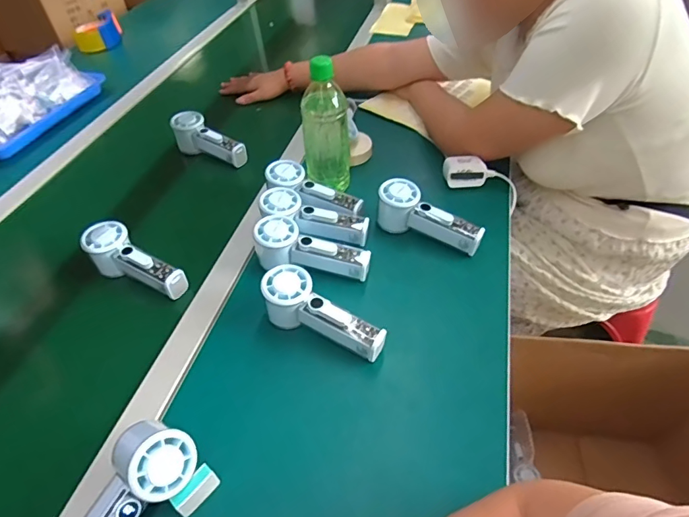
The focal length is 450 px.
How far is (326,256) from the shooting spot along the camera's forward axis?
57.6cm

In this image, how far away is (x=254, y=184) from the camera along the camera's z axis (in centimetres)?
79.6

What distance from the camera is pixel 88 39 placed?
117.2 centimetres

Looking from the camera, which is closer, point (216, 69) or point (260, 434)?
point (260, 434)

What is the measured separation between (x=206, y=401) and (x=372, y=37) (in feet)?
3.308

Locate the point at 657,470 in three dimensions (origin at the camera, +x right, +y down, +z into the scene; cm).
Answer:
(73.7, 50.0, 105.7)

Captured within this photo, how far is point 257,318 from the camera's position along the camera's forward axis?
55.6 cm

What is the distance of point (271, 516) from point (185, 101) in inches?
56.11

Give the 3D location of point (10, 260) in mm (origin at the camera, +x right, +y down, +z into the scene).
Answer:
(-891, 6, 1193)

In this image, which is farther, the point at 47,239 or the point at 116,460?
the point at 47,239

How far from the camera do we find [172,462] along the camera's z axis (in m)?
0.392

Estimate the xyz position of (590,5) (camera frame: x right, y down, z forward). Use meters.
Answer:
(0.293, -0.301, 0.533)

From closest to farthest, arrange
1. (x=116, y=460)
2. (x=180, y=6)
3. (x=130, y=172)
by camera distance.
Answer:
1. (x=116, y=460)
2. (x=130, y=172)
3. (x=180, y=6)

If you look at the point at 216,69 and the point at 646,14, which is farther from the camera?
the point at 216,69

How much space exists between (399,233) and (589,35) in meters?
0.337

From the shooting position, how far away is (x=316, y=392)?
1.610ft

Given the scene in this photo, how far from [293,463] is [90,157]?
4.248 feet

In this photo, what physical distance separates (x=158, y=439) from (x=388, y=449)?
217 millimetres

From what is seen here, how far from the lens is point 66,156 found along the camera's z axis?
86.6 cm

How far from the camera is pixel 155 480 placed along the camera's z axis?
0.382 m

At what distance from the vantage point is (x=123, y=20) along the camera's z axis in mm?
1798

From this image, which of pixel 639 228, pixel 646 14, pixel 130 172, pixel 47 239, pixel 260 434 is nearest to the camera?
pixel 260 434

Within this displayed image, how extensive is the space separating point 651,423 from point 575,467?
0.215 meters
